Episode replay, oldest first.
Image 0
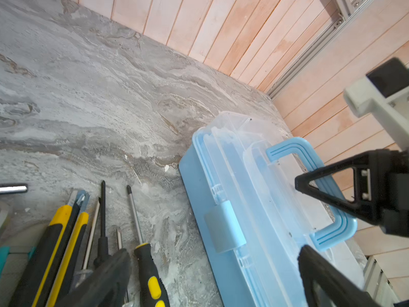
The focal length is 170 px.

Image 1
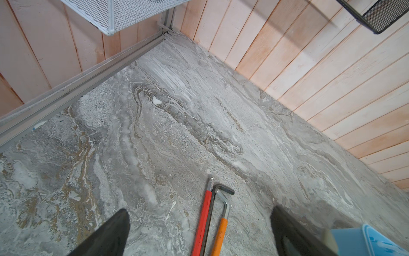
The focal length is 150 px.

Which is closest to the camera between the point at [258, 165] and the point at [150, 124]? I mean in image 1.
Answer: the point at [150, 124]
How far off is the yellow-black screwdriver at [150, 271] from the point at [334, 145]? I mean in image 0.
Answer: around 77.4 cm
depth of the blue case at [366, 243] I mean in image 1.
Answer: around 26.7 cm
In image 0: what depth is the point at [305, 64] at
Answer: around 74.5 cm
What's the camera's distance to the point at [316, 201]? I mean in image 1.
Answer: around 37.2 cm
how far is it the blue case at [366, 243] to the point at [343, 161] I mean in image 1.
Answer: around 33.9 cm
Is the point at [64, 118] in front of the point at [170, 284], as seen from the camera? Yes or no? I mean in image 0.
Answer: no
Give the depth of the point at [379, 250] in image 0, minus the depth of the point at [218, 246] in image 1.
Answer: 32.5 cm
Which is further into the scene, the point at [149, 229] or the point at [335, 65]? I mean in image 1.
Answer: the point at [335, 65]
